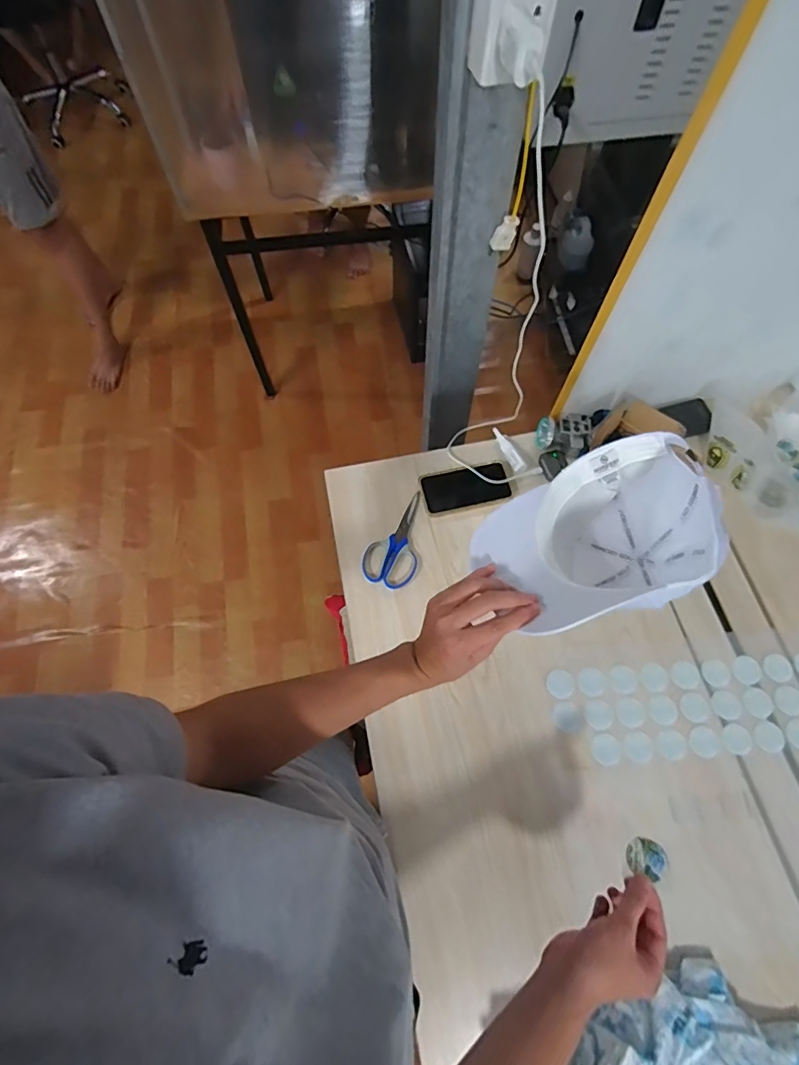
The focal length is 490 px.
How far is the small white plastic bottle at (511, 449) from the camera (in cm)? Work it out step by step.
Opposite edges: (495, 427), (522, 473)
True size ≈ 9.7 cm
Size in pixels = sqrt((522 - 495)^2 + (473 - 427)^2) = 53 px
Distance from the camera = focal length * true size / size in pixels = 490 * 9.7 / 53 = 89.7 cm
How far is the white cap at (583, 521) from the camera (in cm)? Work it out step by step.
Opposite edges: (470, 567), (684, 439)
True size ≈ 27.4 cm
Size in pixels = sqrt((684 - 470)^2 + (567 - 439)^2) = 249 px
Distance from the camera = focal length * true size / size in pixels = 490 * 27.4 / 249 = 53.9 cm
